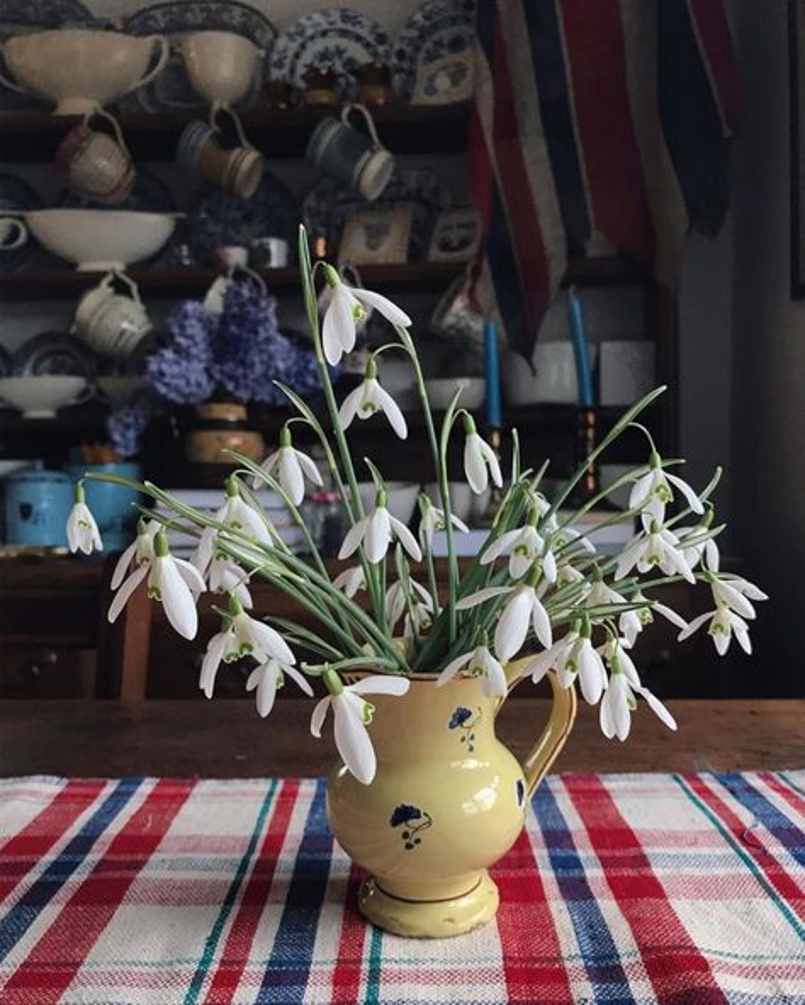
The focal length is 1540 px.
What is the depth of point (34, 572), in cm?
162.4
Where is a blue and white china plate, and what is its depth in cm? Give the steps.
Location: (396, 194)
Edges: (303, 213), (450, 201)
Size in pixels = √((450 - 303)² + (213 - 201)²) = 147 px
True size ≈ 17.1 cm
Distance from the camera = focal length × true size / size in pixels = 1540 × 17.1 / 147 = 179.1 cm
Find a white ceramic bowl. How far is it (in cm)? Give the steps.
Location: (101, 235)
Edges: (33, 233), (168, 238)
Size in pixels = √((168 - 33)² + (238 - 233)²) = 135 px
True size ≈ 15.3 cm
Distance from the camera = focal length × true size / size in pixels = 1540 × 15.3 / 135 = 174.5 cm
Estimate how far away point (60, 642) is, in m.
1.636
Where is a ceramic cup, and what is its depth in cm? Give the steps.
Location: (352, 153)
Edges: (320, 123), (384, 185)
Size in pixels = √((384 - 320)² + (185 - 123)²) = 89 px
True size ≈ 9.9 cm
Distance from the camera = focal length × true size / size in pixels = 1540 × 9.9 / 89 = 171.3 cm
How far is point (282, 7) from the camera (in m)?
1.807
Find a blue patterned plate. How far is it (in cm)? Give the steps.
Location: (330, 46)
Edges: (272, 56), (388, 38)
Size in pixels = √((388 - 272)² + (56 - 38)²) = 117 px
True size ≈ 13.5 cm
Distance from the camera = focal length × true size / size in pixels = 1540 × 13.5 / 117 = 177.7 cm
